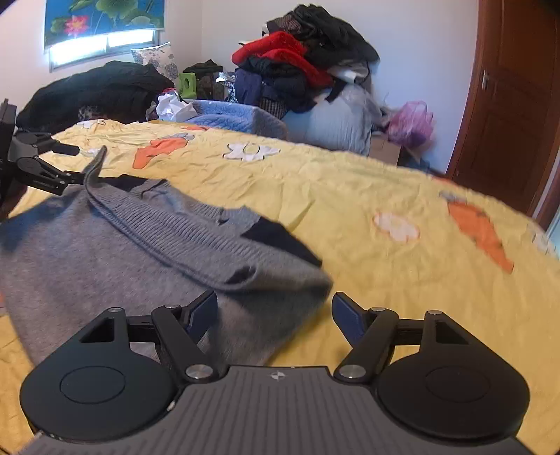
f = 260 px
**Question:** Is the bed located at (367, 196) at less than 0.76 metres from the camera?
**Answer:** yep

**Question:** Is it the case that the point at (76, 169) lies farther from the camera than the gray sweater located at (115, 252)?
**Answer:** yep

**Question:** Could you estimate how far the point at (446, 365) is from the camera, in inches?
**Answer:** 2.0 inches

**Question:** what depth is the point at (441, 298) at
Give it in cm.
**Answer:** 21.6 centimetres

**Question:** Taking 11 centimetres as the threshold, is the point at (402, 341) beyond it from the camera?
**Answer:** nope

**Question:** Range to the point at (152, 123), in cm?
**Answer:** 68.7 centimetres

